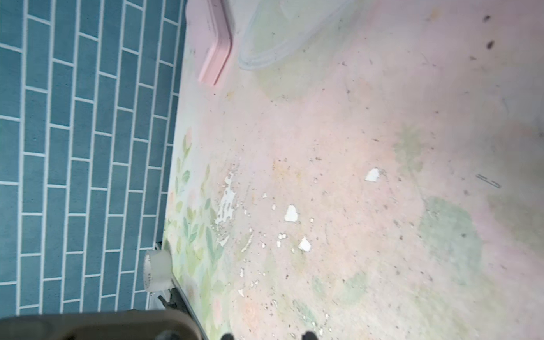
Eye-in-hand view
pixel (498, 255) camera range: 142 mm
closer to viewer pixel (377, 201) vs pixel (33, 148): Pixel (377, 201)
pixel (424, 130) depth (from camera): 182 mm
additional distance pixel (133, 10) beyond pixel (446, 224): 463 mm
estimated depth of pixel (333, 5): 264 mm
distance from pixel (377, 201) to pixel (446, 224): 49 mm
